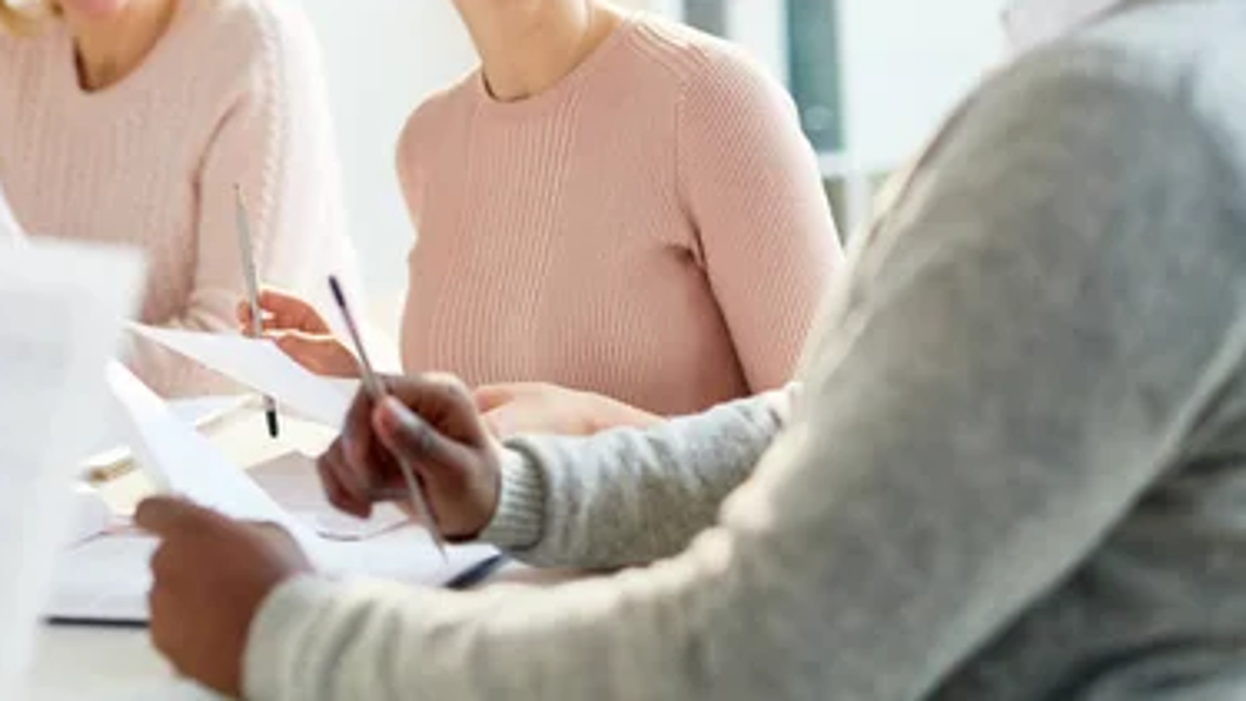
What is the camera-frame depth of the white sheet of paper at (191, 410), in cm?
199.1
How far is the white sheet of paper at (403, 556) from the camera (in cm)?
145.2
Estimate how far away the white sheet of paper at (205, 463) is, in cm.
141.9
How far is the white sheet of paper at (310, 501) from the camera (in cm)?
165.3
